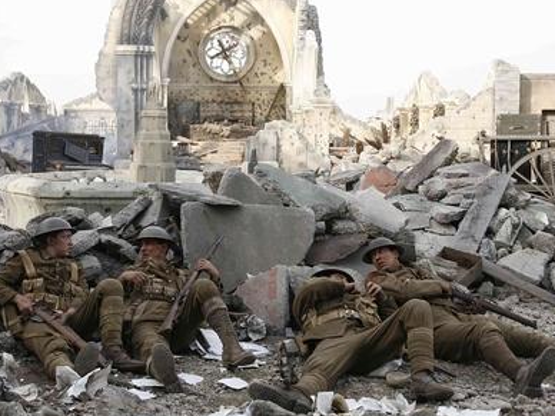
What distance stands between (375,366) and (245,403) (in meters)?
1.13

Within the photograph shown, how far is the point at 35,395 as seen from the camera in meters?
5.67

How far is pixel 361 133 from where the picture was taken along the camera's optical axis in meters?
32.1

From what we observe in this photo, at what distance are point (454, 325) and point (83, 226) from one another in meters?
3.55

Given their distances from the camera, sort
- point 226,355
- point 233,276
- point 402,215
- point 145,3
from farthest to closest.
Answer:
1. point 145,3
2. point 402,215
3. point 233,276
4. point 226,355

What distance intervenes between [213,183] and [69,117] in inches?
1129

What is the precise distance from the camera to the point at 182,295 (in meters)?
6.72

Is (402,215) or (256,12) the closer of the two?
(402,215)

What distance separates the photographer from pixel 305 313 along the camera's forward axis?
21.9ft

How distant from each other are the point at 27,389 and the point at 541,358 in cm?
312

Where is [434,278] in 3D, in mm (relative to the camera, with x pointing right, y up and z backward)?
(1170, -523, -7122)

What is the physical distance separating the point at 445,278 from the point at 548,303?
1.03 metres

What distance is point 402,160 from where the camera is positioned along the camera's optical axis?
832 inches

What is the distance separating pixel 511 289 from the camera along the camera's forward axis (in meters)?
9.14

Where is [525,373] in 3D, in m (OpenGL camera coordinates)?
(1.51, -1.01, -5.85)

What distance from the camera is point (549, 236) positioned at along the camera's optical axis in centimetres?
1019

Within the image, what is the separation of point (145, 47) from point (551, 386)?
25.6 metres

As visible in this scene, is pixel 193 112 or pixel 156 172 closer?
pixel 156 172

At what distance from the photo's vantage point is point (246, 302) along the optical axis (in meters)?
7.63

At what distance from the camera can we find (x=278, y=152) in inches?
997

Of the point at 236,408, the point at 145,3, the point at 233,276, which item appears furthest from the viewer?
the point at 145,3

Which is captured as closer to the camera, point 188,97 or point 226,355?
point 226,355

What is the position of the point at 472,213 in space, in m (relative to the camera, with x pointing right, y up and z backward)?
(2.16, -0.06, -10.57)
